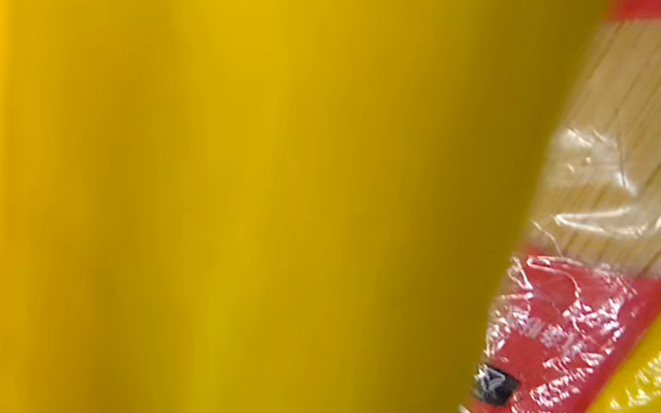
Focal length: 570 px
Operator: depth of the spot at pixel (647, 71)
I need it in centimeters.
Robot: 28.5
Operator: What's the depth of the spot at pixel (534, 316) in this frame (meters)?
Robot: 0.328
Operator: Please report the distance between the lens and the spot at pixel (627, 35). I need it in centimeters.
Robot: 28.6
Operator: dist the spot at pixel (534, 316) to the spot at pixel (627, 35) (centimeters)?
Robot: 12.9
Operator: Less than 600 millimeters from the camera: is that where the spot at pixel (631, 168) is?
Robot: yes
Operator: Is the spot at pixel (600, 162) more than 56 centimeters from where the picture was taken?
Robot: no
